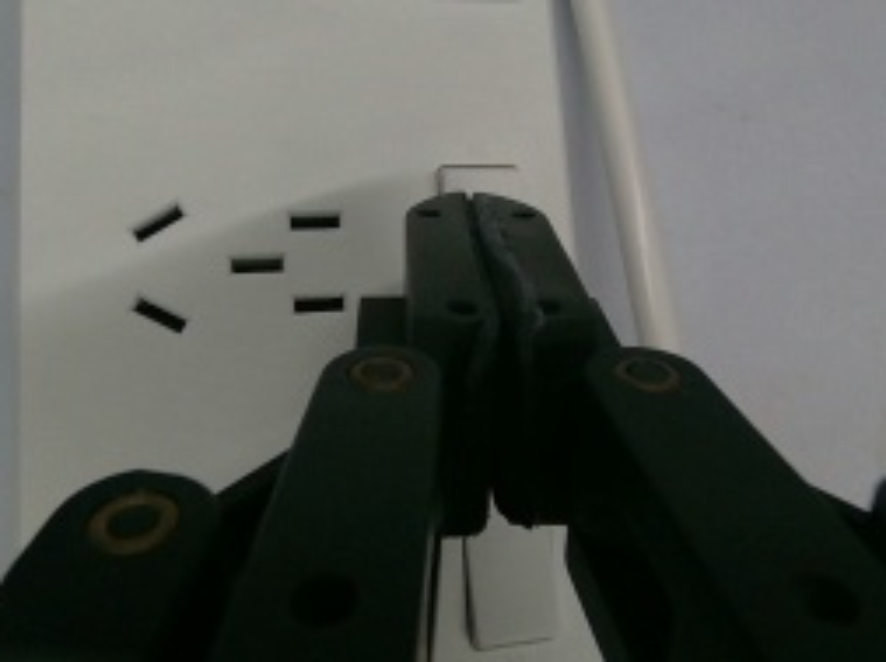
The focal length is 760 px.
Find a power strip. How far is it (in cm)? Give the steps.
Location: (288, 64)
Endpoints: (22, 185), (565, 185)
Apparent size = 565 - 22 = 543 px
Actual size ≈ 8.4 cm
Depth = focal length · actual size / apparent size = 760 · 8.4 / 543 = 11.8 cm
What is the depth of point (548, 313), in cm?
7.9
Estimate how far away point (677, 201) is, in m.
0.16
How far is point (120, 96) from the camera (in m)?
0.12
